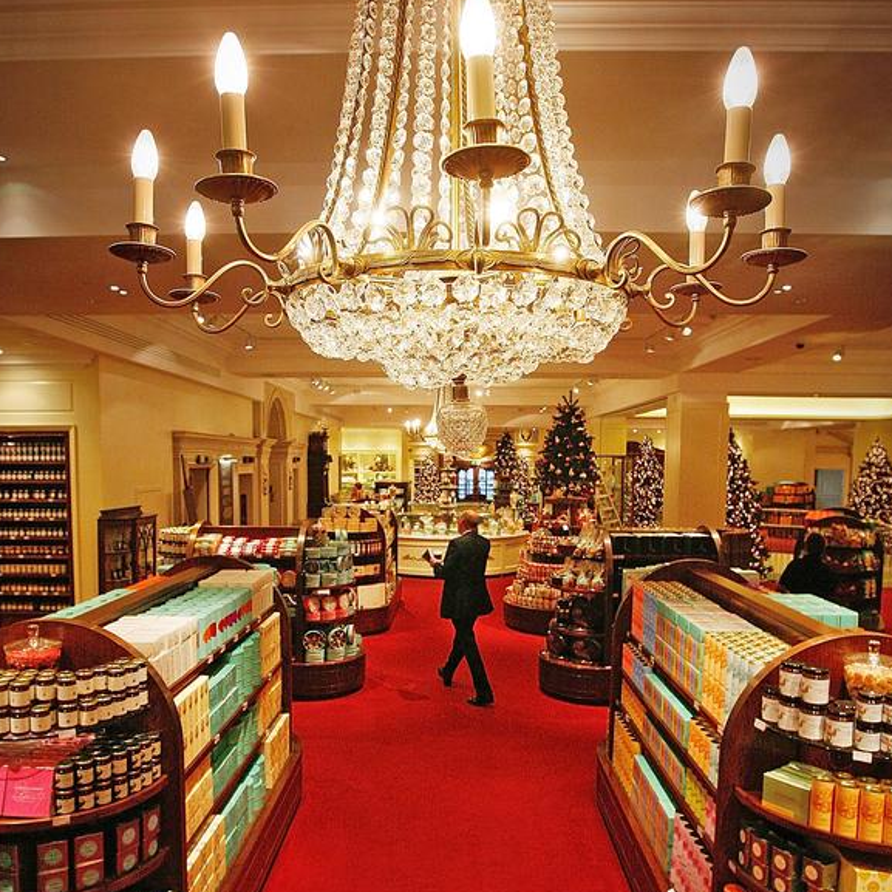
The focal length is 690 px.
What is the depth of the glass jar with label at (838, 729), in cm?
226.8
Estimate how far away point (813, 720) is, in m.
2.295
